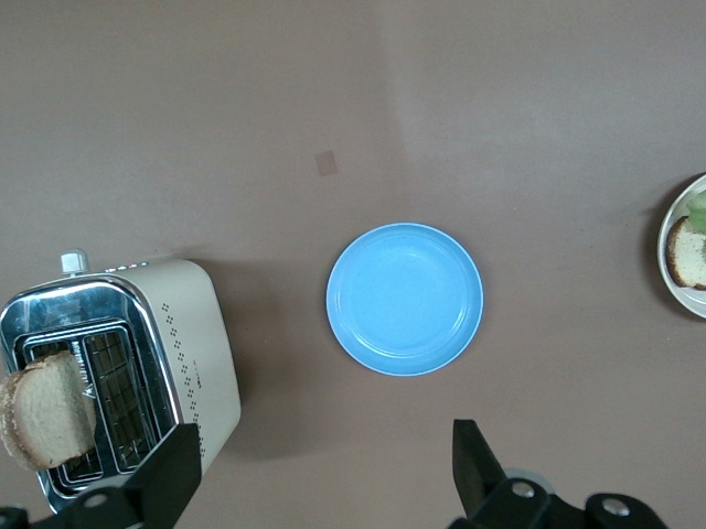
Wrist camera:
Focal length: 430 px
How far must I translate sideways so my jaws align with the toaster (cm)? Count right as positive. -18.9
Which direction and how far sideways to align the fingertips with the toast slice at column 47, row 416 (cm)? Use signs: + is right. -27.1
How much should the end effector move right or left, up or down, and forward or back to get to the blue plate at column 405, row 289 (cm)? Use signs: + is right and up and forward. (7.3, 0.1, 39.4)
